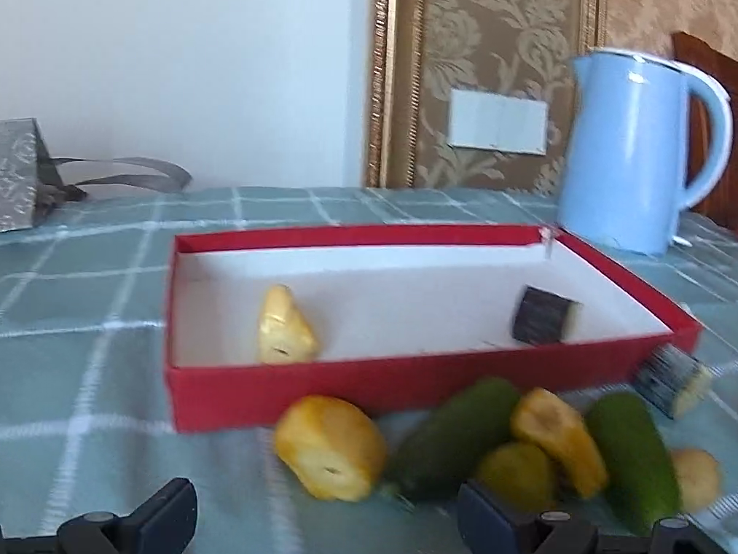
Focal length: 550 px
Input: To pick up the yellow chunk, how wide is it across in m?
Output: 0.046
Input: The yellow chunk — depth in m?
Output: 0.203
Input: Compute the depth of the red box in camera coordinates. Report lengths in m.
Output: 0.248
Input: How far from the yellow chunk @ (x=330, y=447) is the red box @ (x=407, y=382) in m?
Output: 0.062
